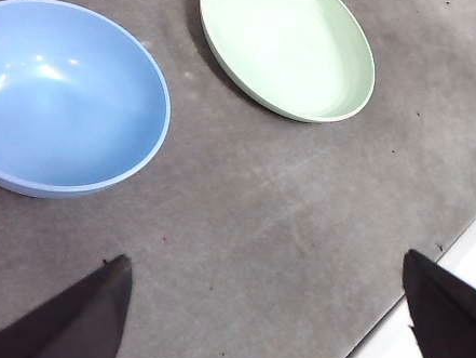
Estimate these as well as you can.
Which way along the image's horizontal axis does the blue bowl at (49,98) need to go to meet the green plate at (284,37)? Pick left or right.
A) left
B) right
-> B
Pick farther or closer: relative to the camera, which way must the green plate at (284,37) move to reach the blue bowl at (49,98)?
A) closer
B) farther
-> A
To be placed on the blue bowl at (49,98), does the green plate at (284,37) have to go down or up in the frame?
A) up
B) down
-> B
